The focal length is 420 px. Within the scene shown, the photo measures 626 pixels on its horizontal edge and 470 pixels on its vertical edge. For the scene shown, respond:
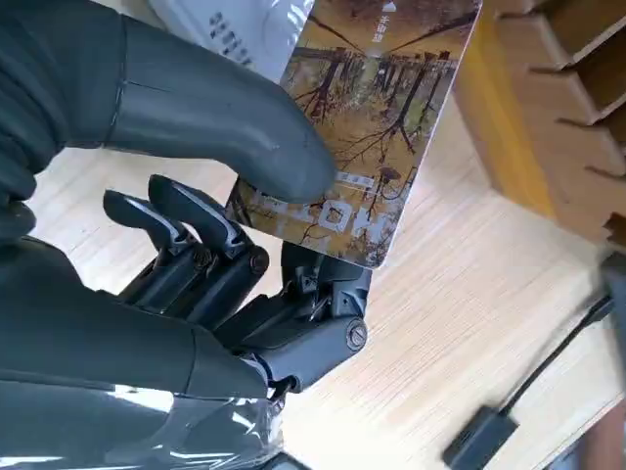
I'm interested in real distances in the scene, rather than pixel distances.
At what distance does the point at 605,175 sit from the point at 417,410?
26.0cm

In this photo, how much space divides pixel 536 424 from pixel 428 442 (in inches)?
5.71

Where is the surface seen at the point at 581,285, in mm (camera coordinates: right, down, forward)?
(252, 47, 386)

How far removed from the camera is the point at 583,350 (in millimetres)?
431

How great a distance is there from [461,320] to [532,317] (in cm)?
8.6

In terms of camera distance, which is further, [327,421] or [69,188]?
[327,421]

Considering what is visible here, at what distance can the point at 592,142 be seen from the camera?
0.18 m

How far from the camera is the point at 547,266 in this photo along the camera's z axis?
1.173 feet

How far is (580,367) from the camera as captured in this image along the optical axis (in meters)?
0.44

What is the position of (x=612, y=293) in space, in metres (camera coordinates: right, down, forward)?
(0.277, 0.054, 0.377)

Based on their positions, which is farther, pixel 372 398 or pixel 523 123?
pixel 372 398

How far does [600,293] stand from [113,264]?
42.8cm

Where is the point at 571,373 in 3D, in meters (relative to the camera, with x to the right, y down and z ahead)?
(0.277, 0.148, 0.439)

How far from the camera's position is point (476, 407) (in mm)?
402

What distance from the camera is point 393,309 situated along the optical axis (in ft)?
1.01

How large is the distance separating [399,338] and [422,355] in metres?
0.04

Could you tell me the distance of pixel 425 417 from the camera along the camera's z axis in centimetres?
37.9

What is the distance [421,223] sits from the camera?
0.29 metres

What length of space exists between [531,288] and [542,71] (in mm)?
230

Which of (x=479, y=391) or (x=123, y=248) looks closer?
(x=123, y=248)

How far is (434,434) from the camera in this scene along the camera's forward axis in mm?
393
